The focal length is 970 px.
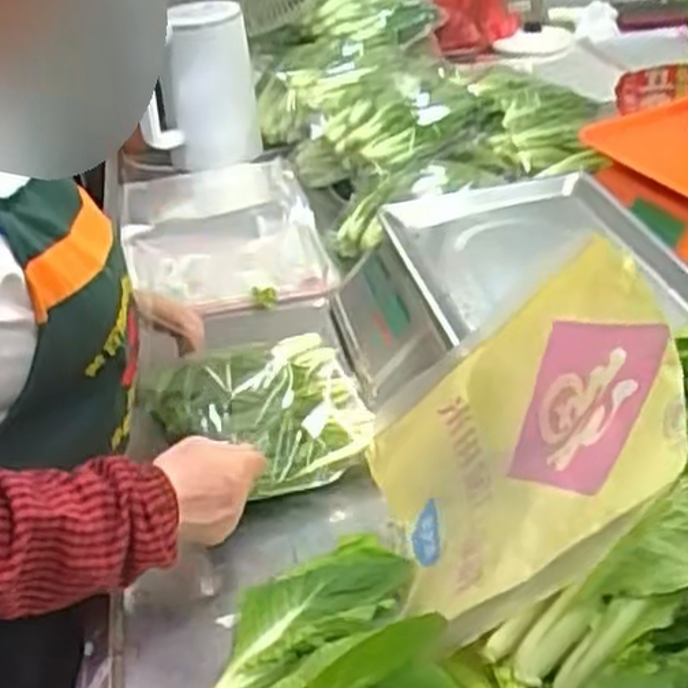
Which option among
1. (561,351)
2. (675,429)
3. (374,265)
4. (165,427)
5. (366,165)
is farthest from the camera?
(366,165)

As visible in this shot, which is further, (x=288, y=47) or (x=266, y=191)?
(x=288, y=47)

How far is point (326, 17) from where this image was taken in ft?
5.081

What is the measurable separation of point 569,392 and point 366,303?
1.295 feet

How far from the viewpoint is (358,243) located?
3.867 ft

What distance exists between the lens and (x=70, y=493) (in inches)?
26.95

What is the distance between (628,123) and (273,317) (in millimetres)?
482

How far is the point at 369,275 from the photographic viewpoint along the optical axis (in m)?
1.085

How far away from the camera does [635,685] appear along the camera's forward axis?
0.579 metres

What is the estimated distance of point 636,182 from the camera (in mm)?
1139

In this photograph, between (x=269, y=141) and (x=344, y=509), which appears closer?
(x=344, y=509)

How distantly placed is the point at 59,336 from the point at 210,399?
17.9cm

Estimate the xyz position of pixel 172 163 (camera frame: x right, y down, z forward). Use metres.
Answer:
(-0.257, -0.269, 1.457)

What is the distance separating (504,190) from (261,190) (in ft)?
1.326

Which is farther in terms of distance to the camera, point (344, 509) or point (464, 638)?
point (344, 509)

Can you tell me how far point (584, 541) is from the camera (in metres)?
0.594

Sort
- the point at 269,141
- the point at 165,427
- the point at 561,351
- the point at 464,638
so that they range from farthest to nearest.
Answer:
the point at 269,141
the point at 165,427
the point at 561,351
the point at 464,638

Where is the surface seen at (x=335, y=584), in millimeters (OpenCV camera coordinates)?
(-7, 190, 759)

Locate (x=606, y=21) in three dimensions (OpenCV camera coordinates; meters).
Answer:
(0.441, -0.544, 1.743)

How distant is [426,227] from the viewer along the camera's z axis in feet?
3.618

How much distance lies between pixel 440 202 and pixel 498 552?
20.75 inches

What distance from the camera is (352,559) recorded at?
0.779m

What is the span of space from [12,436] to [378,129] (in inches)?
26.82
